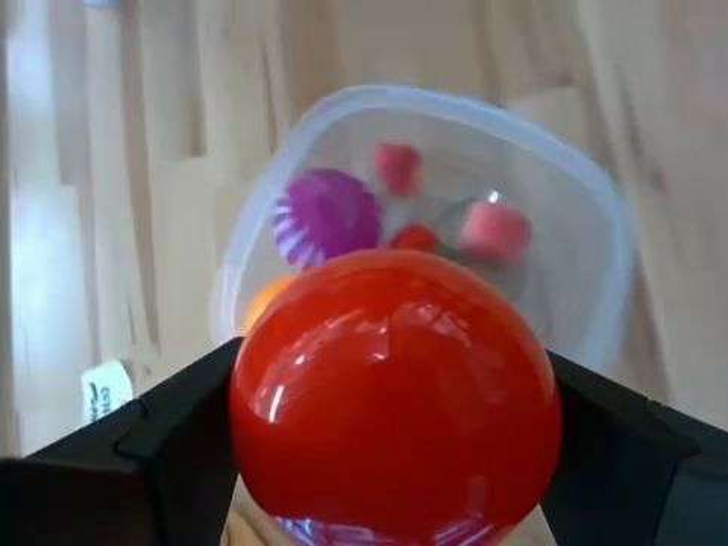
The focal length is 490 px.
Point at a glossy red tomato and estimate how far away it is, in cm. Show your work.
Pixel: (396, 402)
Edges: (231, 397), (557, 397)
Size in the image = 557 - 231 = 326 px
Physical size ~ 5.1 cm
Distance = focal length * physical size / size in the image = 490 * 5.1 / 326 = 7.7 cm
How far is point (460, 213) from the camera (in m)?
0.250
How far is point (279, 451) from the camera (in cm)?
7.3
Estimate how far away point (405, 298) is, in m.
0.074
